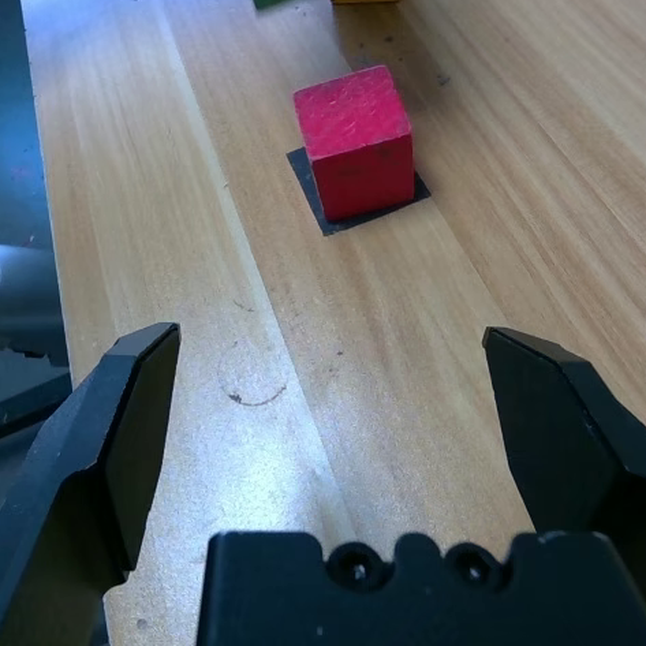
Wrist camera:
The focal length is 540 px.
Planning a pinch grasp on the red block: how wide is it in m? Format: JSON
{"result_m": 0.038}

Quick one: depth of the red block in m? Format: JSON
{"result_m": 0.202}

